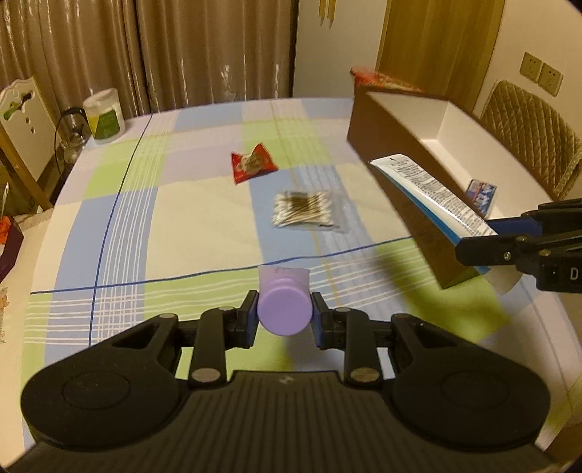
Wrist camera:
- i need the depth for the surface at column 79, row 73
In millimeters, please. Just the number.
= 931
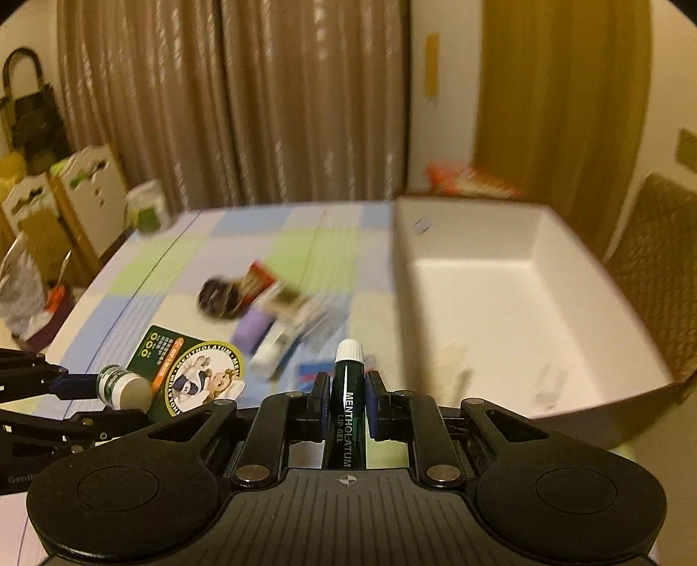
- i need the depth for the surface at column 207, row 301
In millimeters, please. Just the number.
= 406
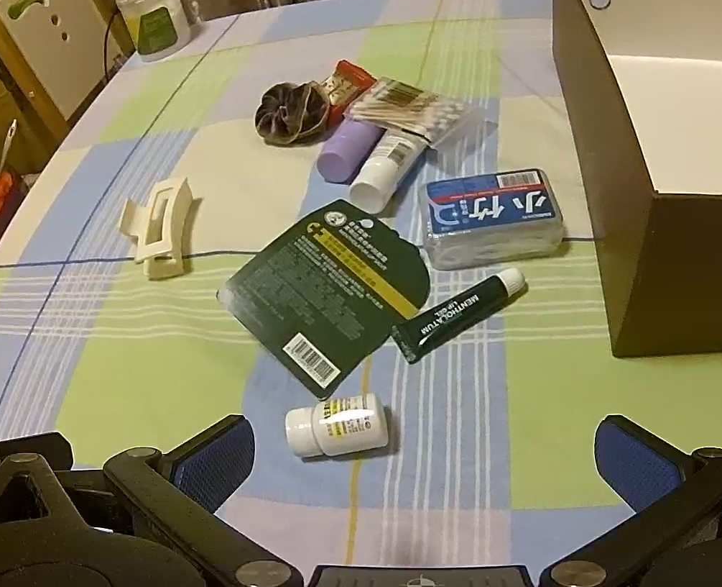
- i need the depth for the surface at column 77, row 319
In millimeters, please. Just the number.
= 378
